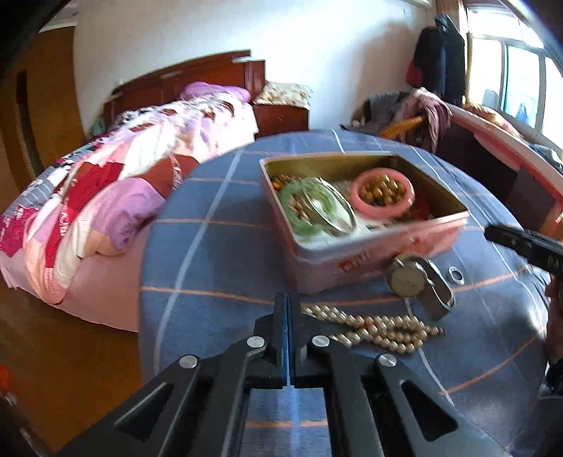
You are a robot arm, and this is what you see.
pixel of the blue checked tablecloth = [218, 252]
